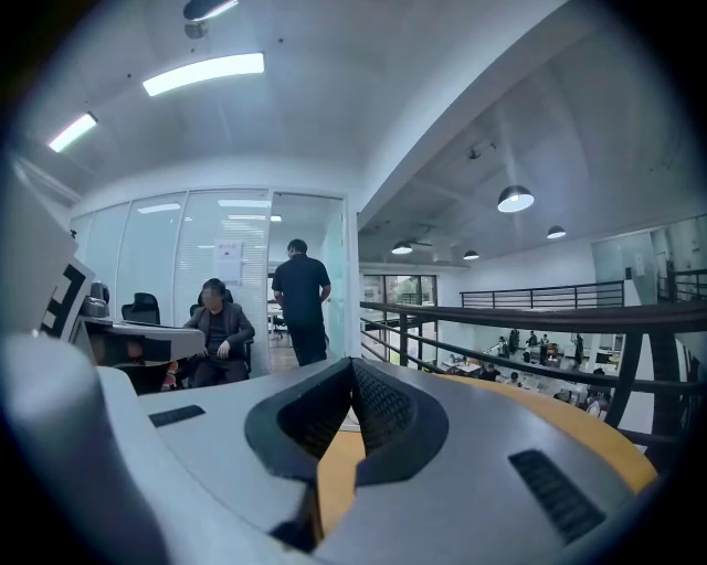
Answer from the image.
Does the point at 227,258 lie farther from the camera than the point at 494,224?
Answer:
no
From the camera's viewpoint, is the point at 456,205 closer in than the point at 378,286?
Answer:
yes
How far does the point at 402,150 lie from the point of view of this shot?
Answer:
~3.5 ft
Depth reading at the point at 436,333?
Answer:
~18.3 ft
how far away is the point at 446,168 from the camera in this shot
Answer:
~7.9 ft
